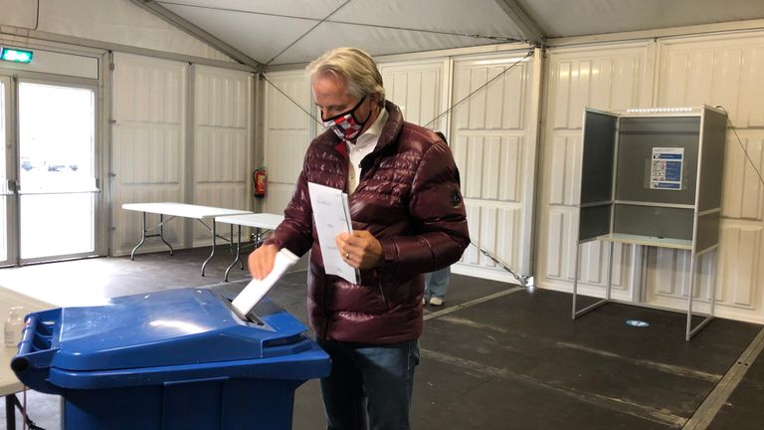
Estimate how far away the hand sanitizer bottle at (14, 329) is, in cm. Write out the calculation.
Opposite edges: (13, 306), (13, 347)
Physical span ≈ 11.2 cm
Span in the image = 347 − 306 = 41 px
Focal length ≈ 610 px
Depth = focal length × physical span ÷ span in the image = 610 × 11.2 ÷ 41 = 166.6 cm
